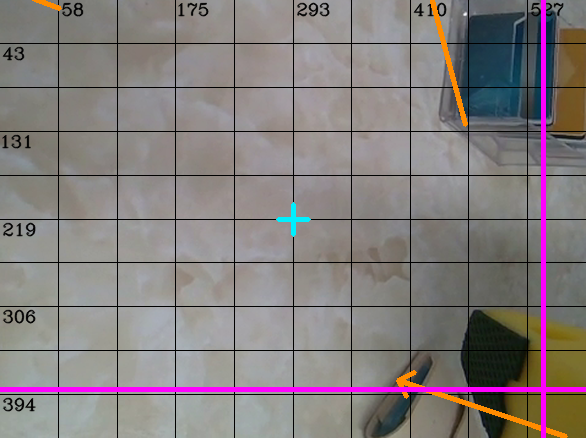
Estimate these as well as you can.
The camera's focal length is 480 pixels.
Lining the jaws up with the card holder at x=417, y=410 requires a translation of 0.117 meters to the right and 0.199 meters down.
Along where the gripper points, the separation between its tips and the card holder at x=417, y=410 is 0.127 meters.
